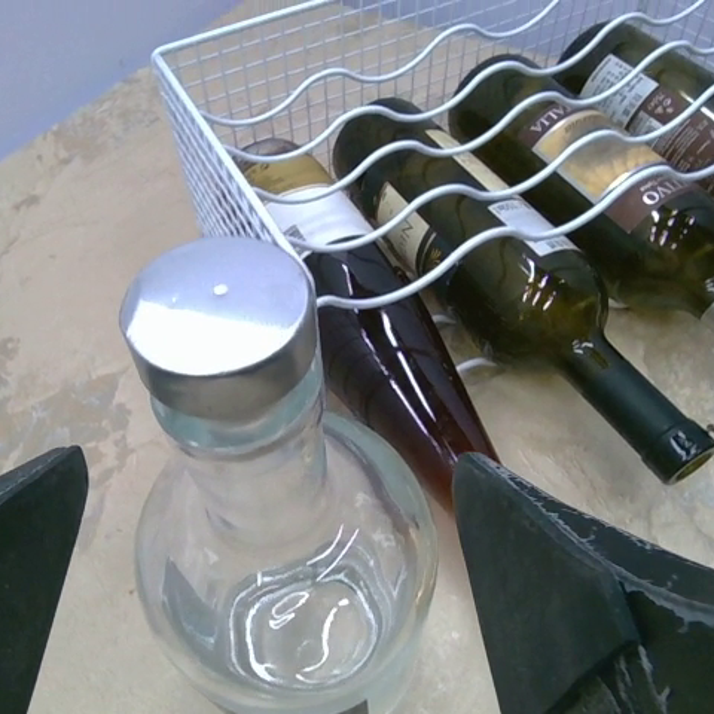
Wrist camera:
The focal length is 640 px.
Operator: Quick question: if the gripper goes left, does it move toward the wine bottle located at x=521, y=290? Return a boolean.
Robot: False
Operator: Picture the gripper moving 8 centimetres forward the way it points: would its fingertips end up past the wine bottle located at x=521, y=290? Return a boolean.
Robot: False
